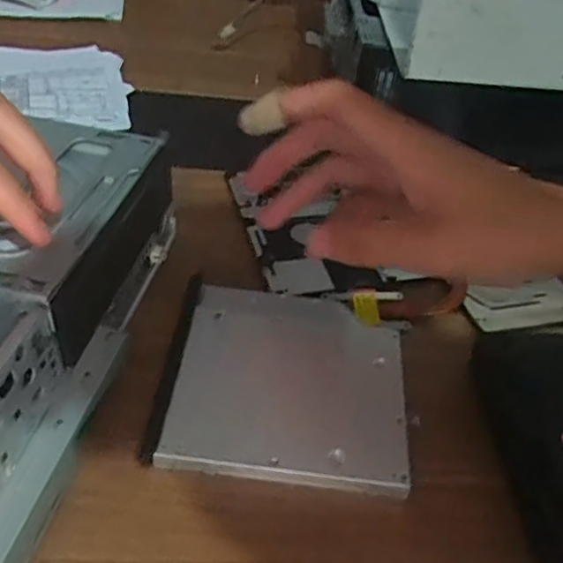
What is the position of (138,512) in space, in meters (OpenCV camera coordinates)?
(-0.067, 0.108, 0.273)

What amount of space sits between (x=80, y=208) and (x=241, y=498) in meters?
0.168

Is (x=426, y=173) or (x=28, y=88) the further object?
(x=28, y=88)

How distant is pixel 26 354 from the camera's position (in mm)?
242

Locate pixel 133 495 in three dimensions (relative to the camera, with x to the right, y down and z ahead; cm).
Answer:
(-7.1, 10.3, 27.9)

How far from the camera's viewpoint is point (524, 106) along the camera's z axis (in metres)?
0.465

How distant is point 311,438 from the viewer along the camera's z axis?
30.7 centimetres

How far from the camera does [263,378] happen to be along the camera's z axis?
1.098 feet

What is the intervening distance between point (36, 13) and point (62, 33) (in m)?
0.043

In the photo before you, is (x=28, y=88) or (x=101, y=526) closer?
(x=101, y=526)

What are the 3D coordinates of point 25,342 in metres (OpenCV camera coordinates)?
(-0.106, 0.025, 0.240)

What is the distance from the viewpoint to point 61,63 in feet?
1.929

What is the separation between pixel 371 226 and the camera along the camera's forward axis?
0.837 feet

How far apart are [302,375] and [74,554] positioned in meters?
0.145

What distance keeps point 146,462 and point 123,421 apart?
0.097 feet

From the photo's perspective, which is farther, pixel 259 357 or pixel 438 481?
pixel 259 357

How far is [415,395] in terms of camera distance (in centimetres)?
33.1

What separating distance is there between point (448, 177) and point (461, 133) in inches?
11.88

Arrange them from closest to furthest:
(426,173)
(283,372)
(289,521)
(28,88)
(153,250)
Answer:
(426,173) → (289,521) → (283,372) → (153,250) → (28,88)

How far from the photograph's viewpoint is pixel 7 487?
9.51 inches

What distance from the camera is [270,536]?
10.55 inches

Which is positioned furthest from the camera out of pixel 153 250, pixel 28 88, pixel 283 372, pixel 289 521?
pixel 28 88
